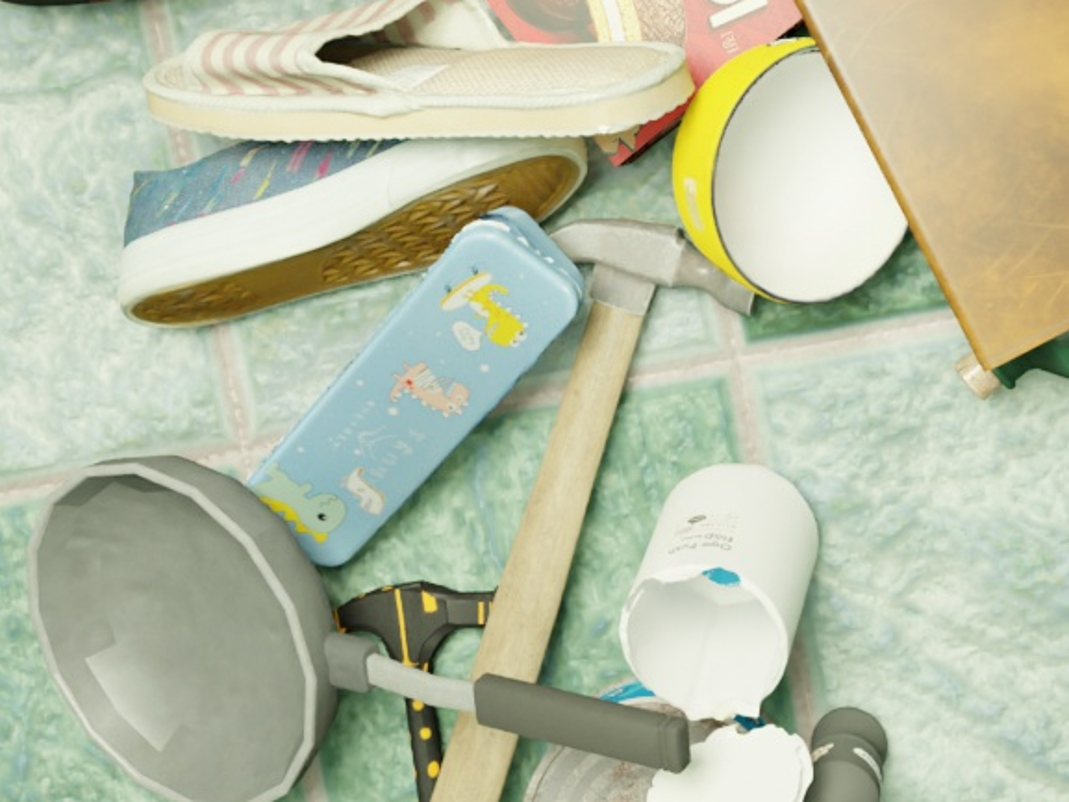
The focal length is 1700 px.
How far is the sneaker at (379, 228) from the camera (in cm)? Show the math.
Opposite edges: (119, 263), (586, 142)
True span parallel to the image plane ≈ 22.6 cm
Span in pixels = √((586 - 119)² + (263 - 142)²) = 482 px
Distance from the camera = focal length · true span / span in pixels = 1700 · 22.6 / 482 = 79.7 cm
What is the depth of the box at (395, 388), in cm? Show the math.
Opposite edges: (549, 234), (289, 528)
True span parallel to the image plane ≈ 17.9 cm
Span in pixels = √((549 - 289)² + (528 - 234)²) = 392 px
Distance from the camera = focal length · true span / span in pixels = 1700 · 17.9 / 392 = 77.6 cm
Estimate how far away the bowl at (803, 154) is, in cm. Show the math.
Opposite edges: (719, 68), (838, 298)
True span parallel to the image plane ≈ 11.6 cm
Span in pixels = √((838 - 719)² + (298 - 68)²) = 259 px
Distance from the camera = focal length · true span / span in pixels = 1700 · 11.6 / 259 = 76.1 cm
